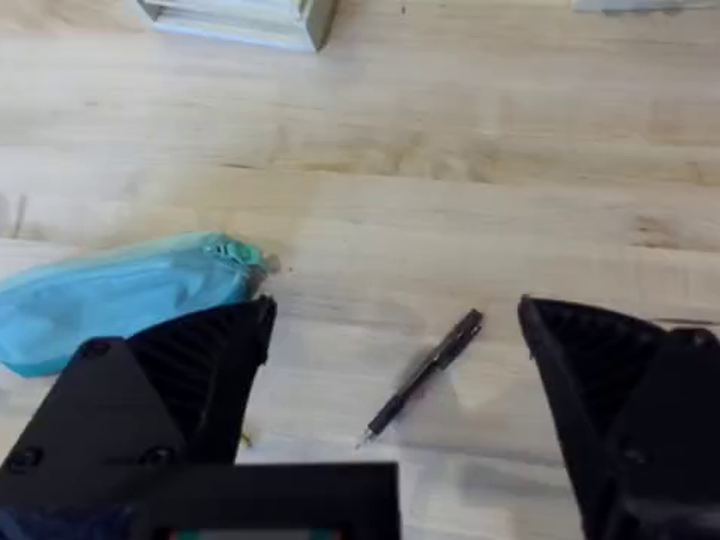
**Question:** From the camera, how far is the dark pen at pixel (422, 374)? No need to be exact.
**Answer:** 0.45 m

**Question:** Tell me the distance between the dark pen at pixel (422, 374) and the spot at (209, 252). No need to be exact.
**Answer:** 0.20 m

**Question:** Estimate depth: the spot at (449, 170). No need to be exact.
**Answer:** 0.49 m

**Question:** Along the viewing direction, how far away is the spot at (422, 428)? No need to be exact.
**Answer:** 0.44 m

